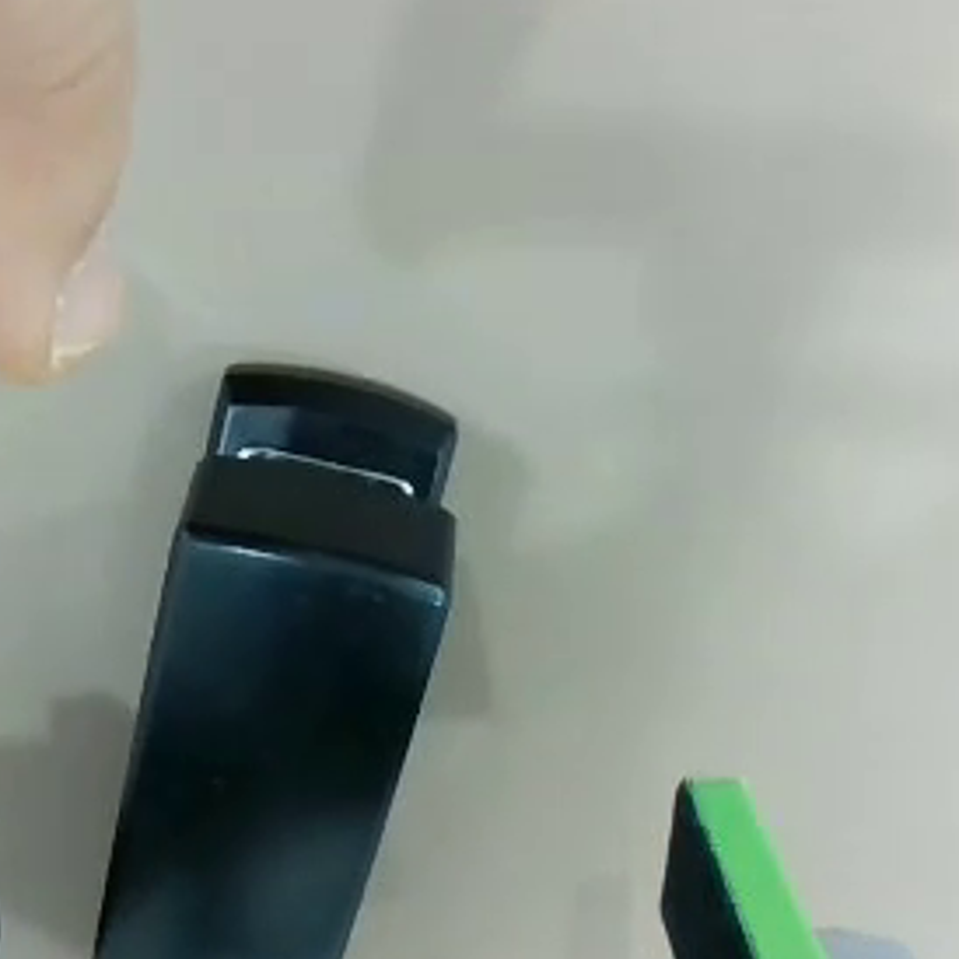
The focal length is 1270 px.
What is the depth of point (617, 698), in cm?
17.9
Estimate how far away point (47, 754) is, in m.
0.181
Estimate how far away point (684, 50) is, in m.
0.165
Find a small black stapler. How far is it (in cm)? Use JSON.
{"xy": [274, 785], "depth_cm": 12.5}
